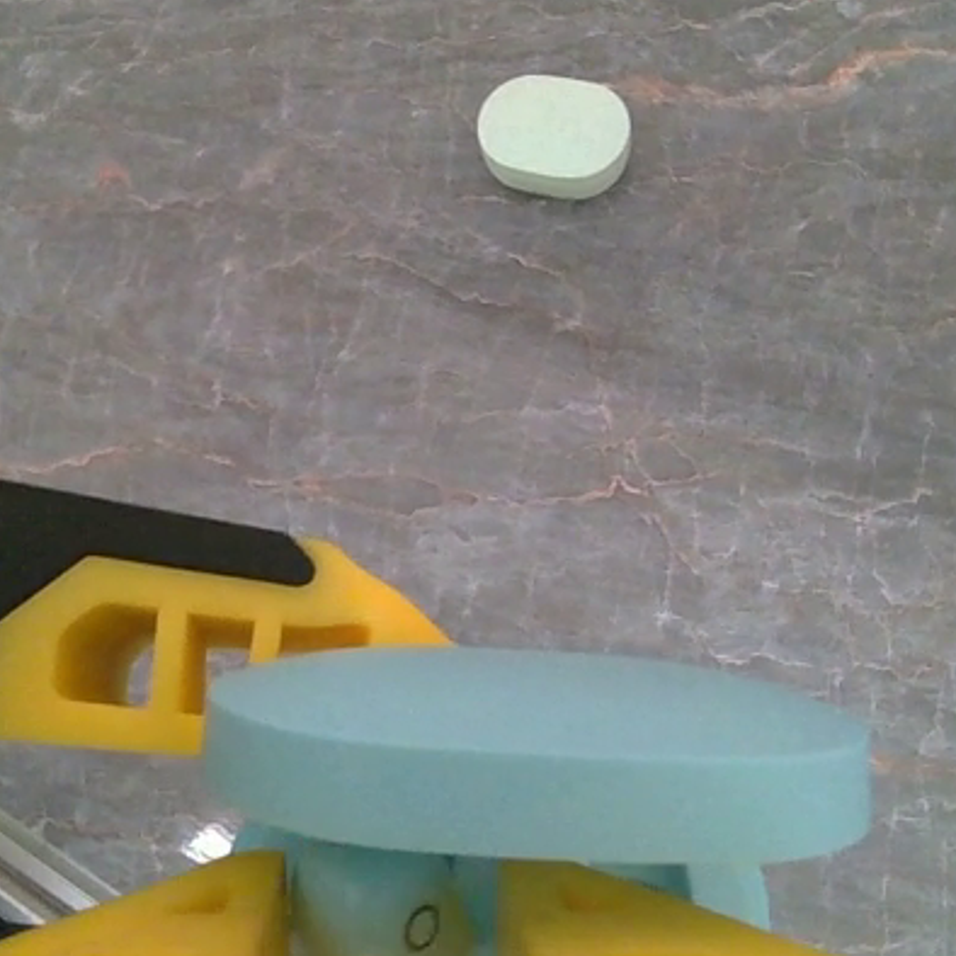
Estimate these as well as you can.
The lid at (539,750) sits 33 mm from the gripper's fingertips.
The lateral shift required before the jaws line up with the pale teal earbud at (382,954) is 1 mm to the left.
